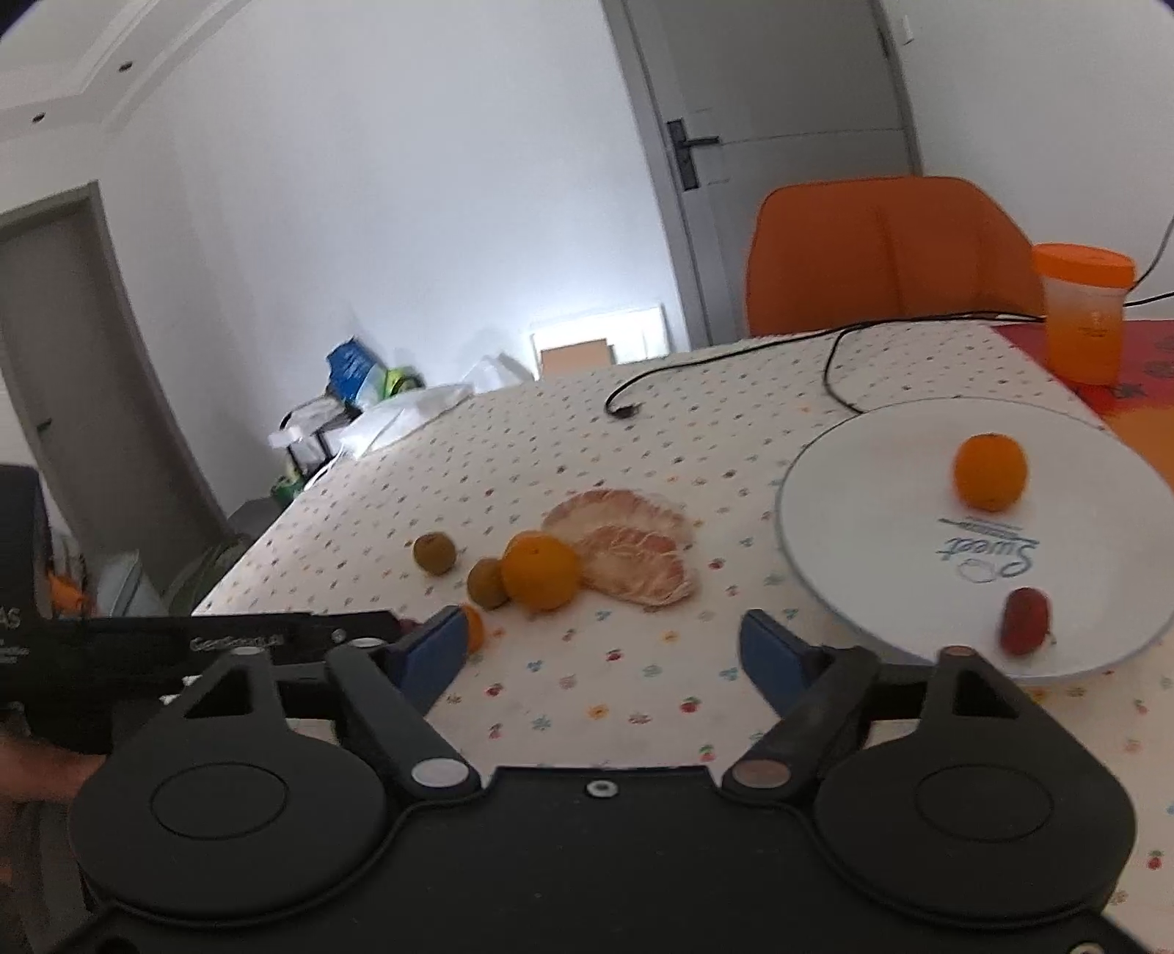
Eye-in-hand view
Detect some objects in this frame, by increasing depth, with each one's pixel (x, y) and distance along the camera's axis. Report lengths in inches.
red date: [1024, 627], 5.9 in
orange fruit: [990, 471], 8.6 in
white plate: [870, 517], 9.7 in
orange fruit: [475, 621], 10.1 in
orange fruit: [540, 572], 10.2 in
peeled pomelo segment: [634, 564], 10.4 in
small brown fruit: [485, 585], 10.8 in
peeled pomelo segment: [583, 514], 12.3 in
small brown fruit: [435, 552], 12.4 in
white plastic bag: [393, 418], 22.0 in
orange chair: [826, 255], 26.4 in
gray door: [752, 99], 51.8 in
white plastic bag: [489, 373], 67.9 in
blue snack bag: [357, 377], 71.4 in

